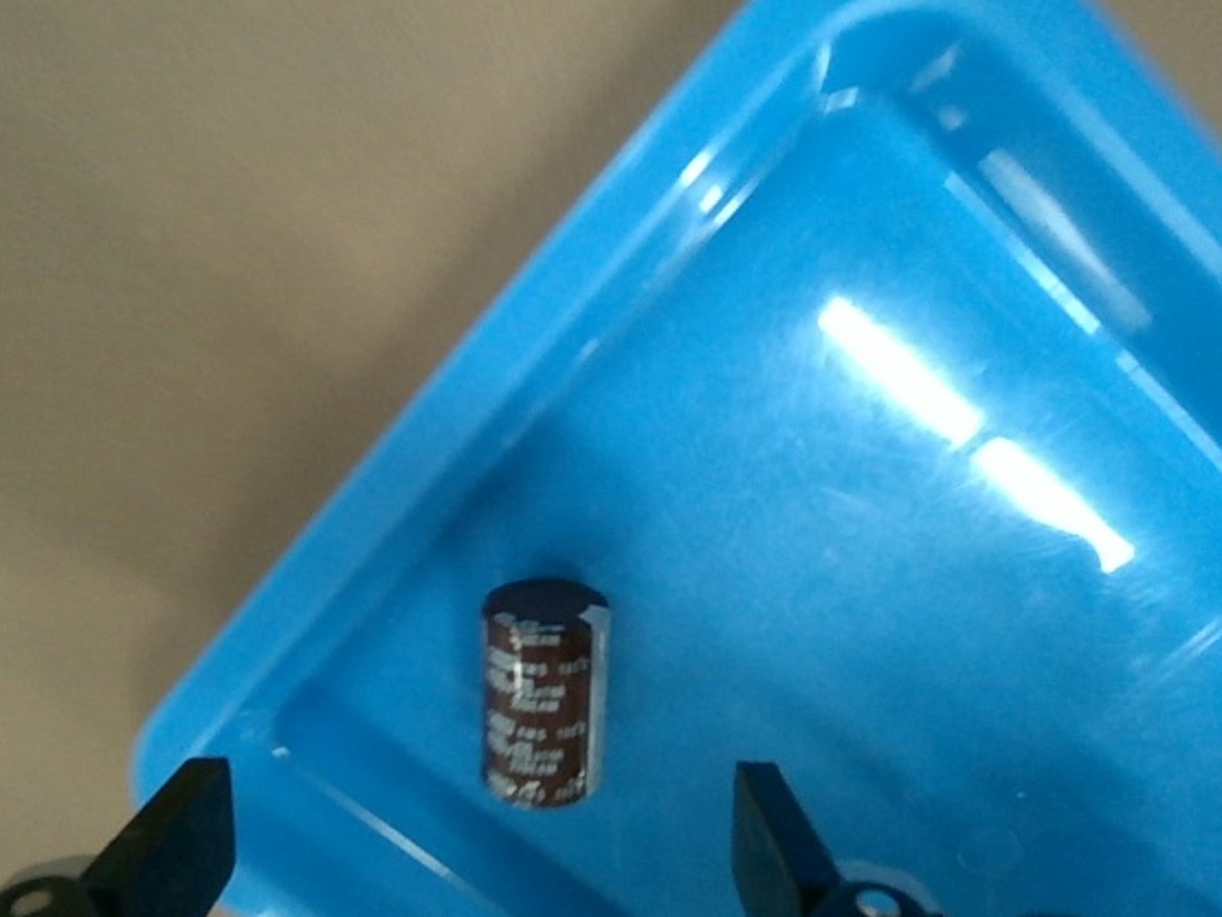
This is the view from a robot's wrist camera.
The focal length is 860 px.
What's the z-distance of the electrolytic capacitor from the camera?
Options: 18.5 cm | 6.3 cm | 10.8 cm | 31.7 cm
18.5 cm
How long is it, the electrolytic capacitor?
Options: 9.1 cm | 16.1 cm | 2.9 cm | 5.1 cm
5.1 cm
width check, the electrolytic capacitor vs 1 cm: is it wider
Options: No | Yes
Yes
